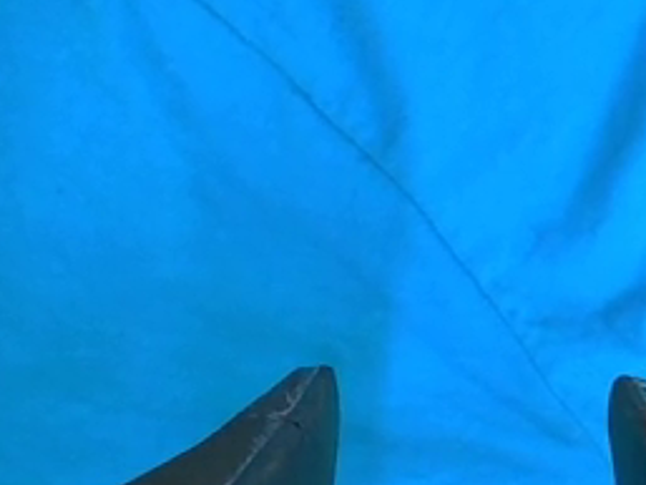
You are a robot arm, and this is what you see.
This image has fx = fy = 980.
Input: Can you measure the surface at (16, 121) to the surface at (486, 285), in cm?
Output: around 10.9 cm
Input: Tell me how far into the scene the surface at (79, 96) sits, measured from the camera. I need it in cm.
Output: around 22.0 cm
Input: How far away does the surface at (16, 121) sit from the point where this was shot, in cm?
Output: around 21.8 cm
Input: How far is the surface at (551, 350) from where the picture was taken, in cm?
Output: around 23.6 cm
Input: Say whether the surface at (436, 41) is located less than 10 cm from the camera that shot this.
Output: nope
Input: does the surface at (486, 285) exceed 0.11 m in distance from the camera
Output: yep
